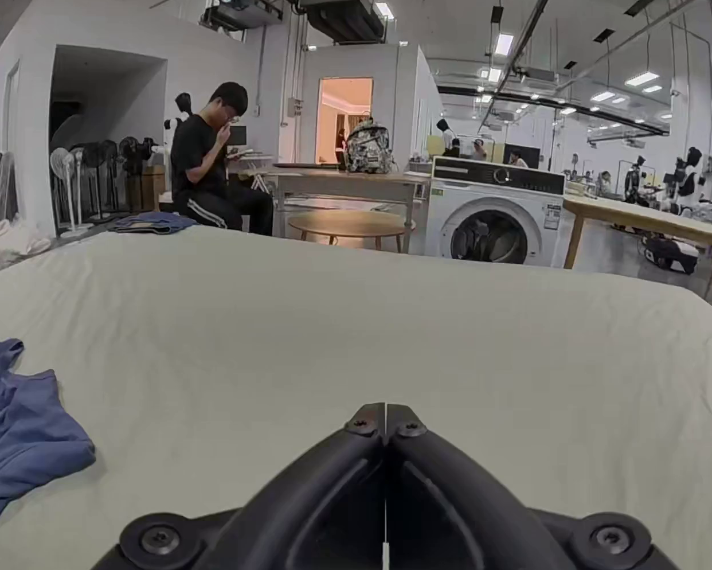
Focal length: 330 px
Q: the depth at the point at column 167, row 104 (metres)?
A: 3.95
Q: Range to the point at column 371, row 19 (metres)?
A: 4.46
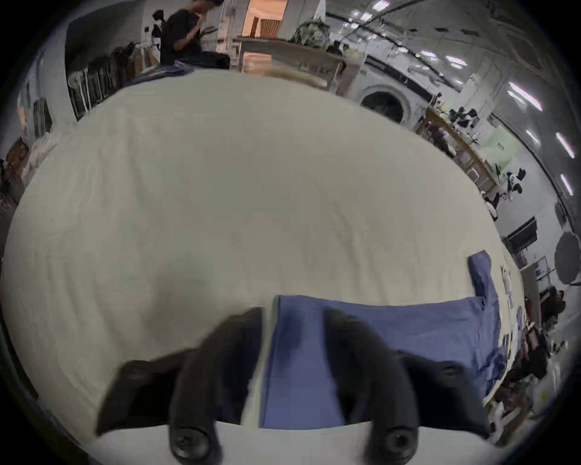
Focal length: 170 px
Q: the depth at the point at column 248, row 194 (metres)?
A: 0.21
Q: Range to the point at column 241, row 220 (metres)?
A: 0.20
